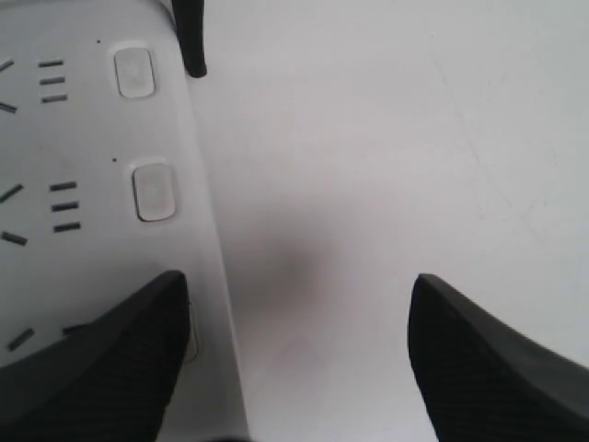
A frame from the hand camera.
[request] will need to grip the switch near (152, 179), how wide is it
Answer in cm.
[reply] 1.1 centimeters
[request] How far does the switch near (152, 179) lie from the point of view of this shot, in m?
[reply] 0.137 meters
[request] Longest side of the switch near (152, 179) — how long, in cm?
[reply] 1.7 centimeters
